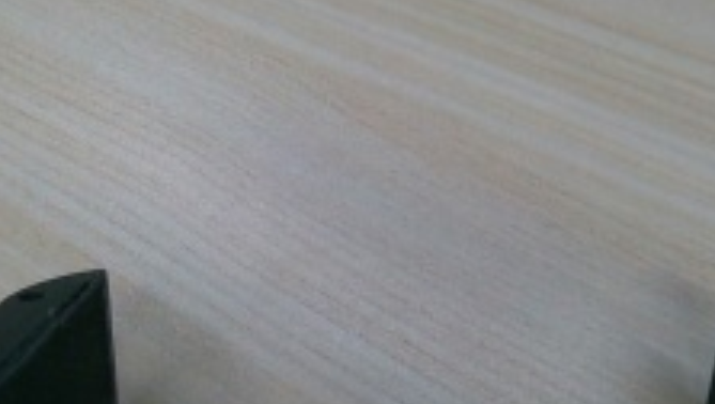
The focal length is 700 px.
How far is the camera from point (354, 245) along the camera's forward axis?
115 millimetres

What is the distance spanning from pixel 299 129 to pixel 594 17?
0.064m

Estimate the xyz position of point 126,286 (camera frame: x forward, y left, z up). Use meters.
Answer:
(0.110, 0.037, -0.014)

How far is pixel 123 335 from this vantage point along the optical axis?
106 millimetres

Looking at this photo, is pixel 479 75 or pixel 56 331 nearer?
pixel 56 331

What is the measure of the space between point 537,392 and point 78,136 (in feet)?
0.294

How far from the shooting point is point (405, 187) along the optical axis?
0.121 meters

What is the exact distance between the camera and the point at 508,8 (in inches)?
5.66

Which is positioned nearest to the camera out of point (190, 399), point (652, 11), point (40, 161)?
point (190, 399)

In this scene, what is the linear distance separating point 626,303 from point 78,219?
91mm

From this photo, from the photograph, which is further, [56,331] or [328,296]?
[328,296]

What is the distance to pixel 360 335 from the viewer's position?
4.19 inches

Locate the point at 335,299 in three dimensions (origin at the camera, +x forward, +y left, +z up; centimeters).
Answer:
(10.9, 0.4, -1.6)

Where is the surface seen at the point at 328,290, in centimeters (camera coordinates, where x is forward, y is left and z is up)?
(11.0, 0.5, -1.4)

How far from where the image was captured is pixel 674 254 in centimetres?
11.5

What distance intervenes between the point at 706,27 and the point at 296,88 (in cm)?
8.2

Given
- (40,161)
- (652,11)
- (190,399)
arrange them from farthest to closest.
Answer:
(652,11) → (40,161) → (190,399)

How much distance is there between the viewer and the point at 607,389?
102 mm

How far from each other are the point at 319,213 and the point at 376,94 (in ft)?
0.090

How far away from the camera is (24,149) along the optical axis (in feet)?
0.406

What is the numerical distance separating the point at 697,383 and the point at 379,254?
52 mm

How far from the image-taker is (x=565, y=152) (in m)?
0.125

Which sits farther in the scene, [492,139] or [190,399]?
[492,139]
